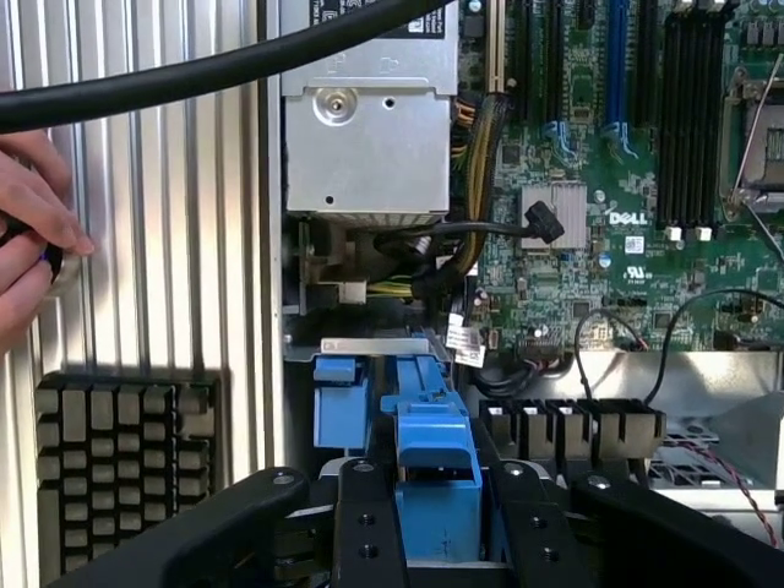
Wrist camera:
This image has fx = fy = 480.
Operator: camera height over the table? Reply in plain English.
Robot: It's 35.5 cm up.
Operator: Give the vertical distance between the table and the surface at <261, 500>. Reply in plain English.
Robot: Its height is 26.4 cm.
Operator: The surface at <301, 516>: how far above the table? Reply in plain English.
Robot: Its height is 26.1 cm.
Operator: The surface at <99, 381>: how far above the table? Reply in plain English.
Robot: It's 2.1 cm up.
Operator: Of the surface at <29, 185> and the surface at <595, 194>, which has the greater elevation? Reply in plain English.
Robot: The surface at <29, 185> is higher.
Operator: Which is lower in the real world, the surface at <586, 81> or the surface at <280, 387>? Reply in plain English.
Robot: It's the surface at <586, 81>.
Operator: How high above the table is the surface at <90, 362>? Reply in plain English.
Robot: It's 0.0 cm up.
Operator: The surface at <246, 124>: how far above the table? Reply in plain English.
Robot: Its height is 0.0 cm.
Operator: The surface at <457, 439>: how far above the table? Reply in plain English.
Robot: It's 24.2 cm up.
